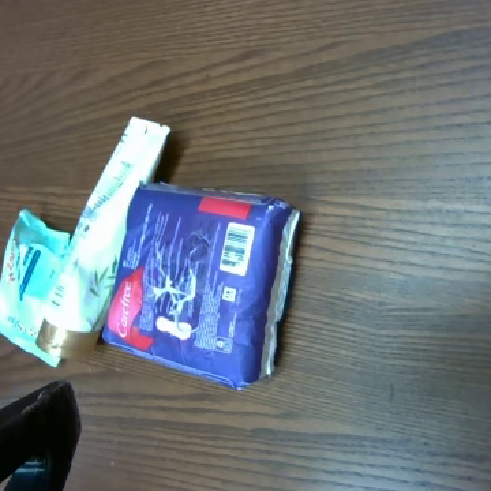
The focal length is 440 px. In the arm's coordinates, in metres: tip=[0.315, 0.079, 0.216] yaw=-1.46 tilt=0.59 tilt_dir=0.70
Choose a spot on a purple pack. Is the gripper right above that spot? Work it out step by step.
Purple pack: at (206, 253)
Spot straight below the gripper: (406, 310)
Gap right in the image ≈ -0.123 m
Gap up in the image ≈ 0.039 m
Image right, in the arm's axes = (cos(yaw), sin(yaw)) = (cos(-1.46), sin(-1.46)) = (0.111, -0.994)
Image up, in the arm's axes = (-sin(yaw), cos(yaw)) = (0.994, 0.111)
Move = gap right * image right + gap up * image up = -0.123 * (0.111, -0.994) + 0.039 * (0.994, 0.111) = (0.025, 0.127) m
New position = tip + move = (0.315, 0.079) + (0.025, 0.127) = (0.340, 0.206) m
Distance to move = sqrt(0.025^2 + 0.127^2) = 0.129 m
Lined up (within 0.02 m)? 0.129 >= 0.02, so no
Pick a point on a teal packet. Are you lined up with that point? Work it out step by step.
Teal packet: at (37, 246)
Spot straight below the gripper: (406, 310)
Gap right in the image ≈ -0.323 m
Gap up in the image ≈ 0.047 m
Image right, in the arm's axes = (cos(yaw), sin(yaw)) = (cos(-1.46), sin(-1.46)) = (0.111, -0.994)
Image up, in the arm's axes = (-sin(yaw), cos(yaw)) = (0.994, 0.111)
Move = gap right * image right + gap up * image up = -0.323 * (0.111, -0.994) + 0.047 * (0.994, 0.111) = (0.011, 0.326) m
New position = tip + move = (0.315, 0.079) + (0.011, 0.326) = (0.326, 0.405) m
Distance to move = sqrt(0.011^2 + 0.326^2) = 0.326 m
Lined up (within 0.02 m)? 0.326 >= 0.02, so no
